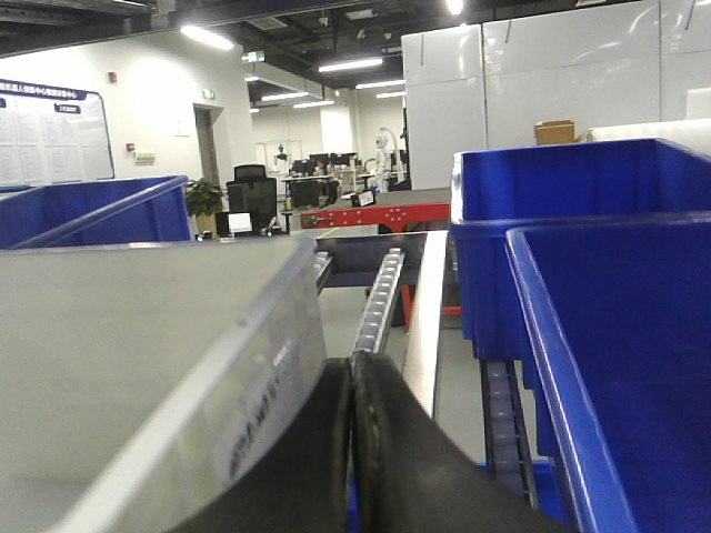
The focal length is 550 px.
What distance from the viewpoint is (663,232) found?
1.745ft

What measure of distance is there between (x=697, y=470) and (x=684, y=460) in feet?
0.045

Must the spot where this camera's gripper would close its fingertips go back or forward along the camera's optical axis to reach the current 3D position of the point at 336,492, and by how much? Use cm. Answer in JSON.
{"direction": "back", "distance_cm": 5.0}

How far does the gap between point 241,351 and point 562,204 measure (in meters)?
0.919

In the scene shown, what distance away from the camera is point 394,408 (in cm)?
9.3

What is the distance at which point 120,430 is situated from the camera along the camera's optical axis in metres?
0.506

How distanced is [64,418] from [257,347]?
32.7cm

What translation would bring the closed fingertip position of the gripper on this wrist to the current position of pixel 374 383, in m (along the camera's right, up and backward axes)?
(0.004, 0.005, 0.017)

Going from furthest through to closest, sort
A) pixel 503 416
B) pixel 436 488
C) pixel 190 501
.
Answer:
pixel 503 416
pixel 190 501
pixel 436 488

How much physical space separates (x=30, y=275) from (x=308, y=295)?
256 millimetres

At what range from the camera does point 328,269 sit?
101.7 cm

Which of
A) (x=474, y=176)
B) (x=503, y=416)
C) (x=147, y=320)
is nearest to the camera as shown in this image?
(x=147, y=320)

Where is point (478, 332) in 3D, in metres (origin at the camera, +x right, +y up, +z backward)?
(0.152, -0.105, -0.682)

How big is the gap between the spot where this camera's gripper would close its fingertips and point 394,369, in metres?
0.015

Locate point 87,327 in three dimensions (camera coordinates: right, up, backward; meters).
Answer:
(-0.232, -0.069, -0.480)

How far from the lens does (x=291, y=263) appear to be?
37.3 centimetres

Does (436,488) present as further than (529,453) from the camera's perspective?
No

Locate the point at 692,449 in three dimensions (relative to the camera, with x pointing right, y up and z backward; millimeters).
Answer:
(293, -175, -481)

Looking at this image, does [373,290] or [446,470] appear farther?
[373,290]

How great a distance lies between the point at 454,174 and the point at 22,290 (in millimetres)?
655

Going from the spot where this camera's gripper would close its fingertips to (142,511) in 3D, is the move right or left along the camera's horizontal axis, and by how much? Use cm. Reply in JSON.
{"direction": "left", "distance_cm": 6.9}

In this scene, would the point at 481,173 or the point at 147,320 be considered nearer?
the point at 147,320

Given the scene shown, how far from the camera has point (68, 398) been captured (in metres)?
0.504

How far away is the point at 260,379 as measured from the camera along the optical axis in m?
0.293

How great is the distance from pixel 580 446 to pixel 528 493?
0.228 metres

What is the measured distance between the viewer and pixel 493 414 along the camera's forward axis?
59.6 centimetres

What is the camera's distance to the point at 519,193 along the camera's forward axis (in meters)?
1.094
